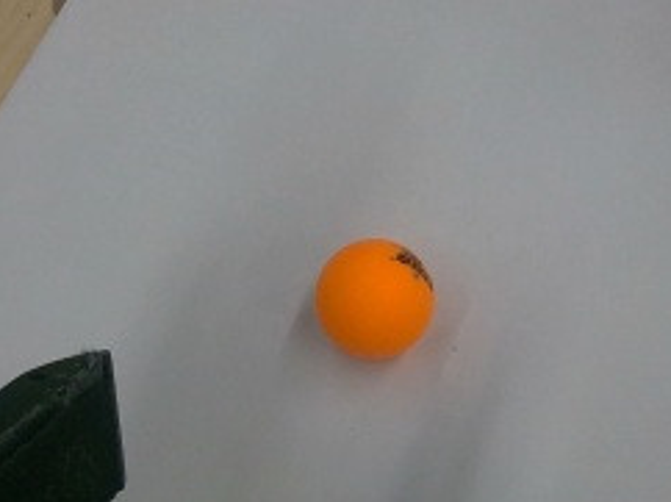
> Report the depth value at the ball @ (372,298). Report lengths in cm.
19.3 cm
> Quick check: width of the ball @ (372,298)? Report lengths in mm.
39 mm
